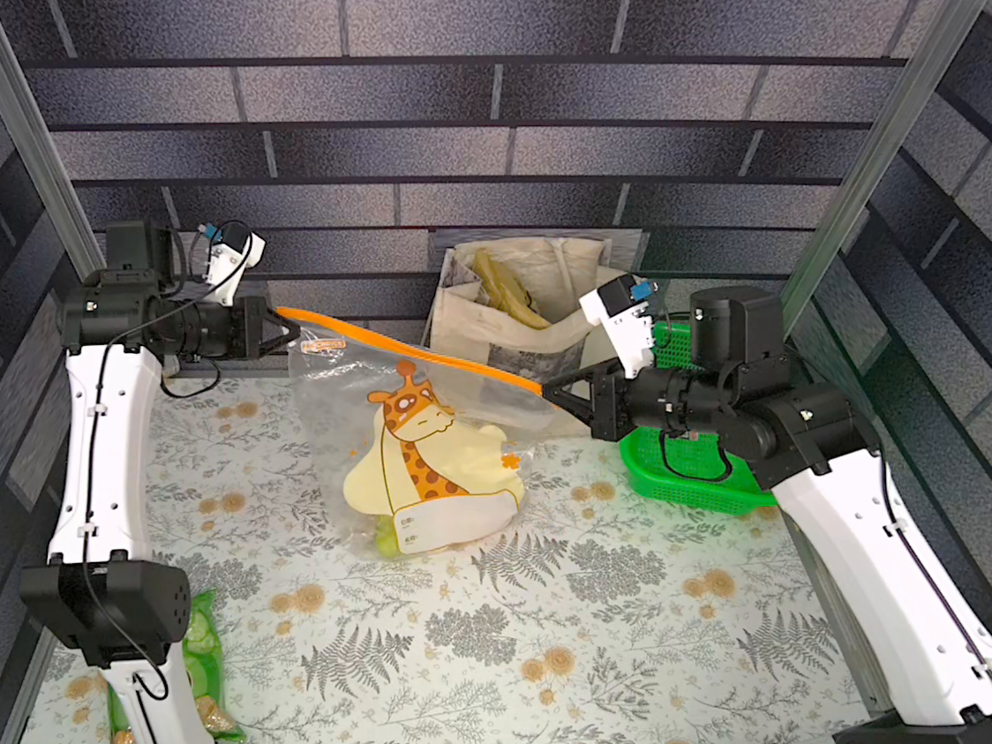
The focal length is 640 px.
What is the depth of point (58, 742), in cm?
82.0
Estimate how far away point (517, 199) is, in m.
1.012
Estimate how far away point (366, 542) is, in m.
0.984
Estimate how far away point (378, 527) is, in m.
0.923
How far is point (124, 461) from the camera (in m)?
0.501
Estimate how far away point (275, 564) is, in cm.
98.4
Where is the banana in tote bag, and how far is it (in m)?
(505, 290), 0.965 m
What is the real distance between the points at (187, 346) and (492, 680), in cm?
58.5
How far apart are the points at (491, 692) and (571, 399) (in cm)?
43.2
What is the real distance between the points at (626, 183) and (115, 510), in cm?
86.7
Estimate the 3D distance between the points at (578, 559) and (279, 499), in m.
0.490
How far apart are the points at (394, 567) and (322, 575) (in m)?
0.110
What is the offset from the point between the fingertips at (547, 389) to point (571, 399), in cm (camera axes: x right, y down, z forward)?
2.3, 1.1, -1.1
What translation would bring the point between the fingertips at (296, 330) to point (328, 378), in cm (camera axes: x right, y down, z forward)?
3.3, 5.4, 3.5
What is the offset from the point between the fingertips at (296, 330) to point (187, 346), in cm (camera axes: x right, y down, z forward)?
-8.9, 3.5, -11.9
